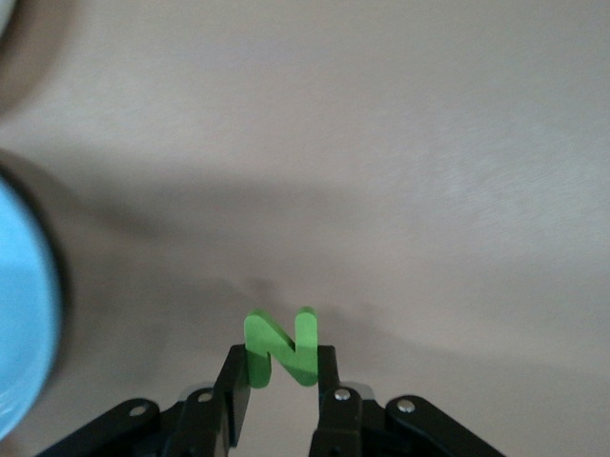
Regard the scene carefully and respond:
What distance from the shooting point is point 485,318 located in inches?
7.75

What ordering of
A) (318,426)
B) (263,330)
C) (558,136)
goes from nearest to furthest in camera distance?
1. (318,426)
2. (263,330)
3. (558,136)

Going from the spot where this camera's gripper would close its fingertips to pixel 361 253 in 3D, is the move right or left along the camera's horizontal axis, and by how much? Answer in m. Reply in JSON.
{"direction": "right", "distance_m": 0.040}

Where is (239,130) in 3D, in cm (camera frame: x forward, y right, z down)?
(19.9, -3.6, -5.4)

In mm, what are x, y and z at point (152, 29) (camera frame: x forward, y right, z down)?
(198, -84, -109)

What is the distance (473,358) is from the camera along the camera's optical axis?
0.655 ft

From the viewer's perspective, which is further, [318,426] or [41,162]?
[41,162]

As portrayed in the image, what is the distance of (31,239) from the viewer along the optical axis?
7.69 inches

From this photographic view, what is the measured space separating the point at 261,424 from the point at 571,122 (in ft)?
0.768

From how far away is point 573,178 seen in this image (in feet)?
0.608

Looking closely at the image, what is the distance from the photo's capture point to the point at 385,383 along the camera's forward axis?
0.676 ft

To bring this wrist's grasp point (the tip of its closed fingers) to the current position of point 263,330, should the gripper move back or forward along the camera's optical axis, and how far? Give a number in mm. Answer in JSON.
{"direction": "back", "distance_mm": 18}

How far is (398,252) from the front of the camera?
19.8 centimetres

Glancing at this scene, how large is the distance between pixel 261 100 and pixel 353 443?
0.166 meters

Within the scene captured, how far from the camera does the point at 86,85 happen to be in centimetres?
20.5

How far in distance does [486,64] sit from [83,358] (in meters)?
0.282

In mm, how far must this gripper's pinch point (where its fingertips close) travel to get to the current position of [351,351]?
56

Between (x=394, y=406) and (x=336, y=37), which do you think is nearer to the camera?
(x=394, y=406)

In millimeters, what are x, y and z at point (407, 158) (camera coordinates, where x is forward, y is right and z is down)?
(192, 52, -37)

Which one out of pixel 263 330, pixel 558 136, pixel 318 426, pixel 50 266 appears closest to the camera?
pixel 318 426

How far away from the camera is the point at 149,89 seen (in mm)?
202

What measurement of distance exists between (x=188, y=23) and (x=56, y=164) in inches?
4.34

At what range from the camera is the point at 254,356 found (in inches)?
5.81

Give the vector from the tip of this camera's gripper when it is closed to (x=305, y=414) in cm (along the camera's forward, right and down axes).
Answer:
(4.9, 1.0, 4.7)

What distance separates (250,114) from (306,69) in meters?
0.038

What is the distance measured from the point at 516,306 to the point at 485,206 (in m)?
0.056

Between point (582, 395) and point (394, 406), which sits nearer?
point (394, 406)
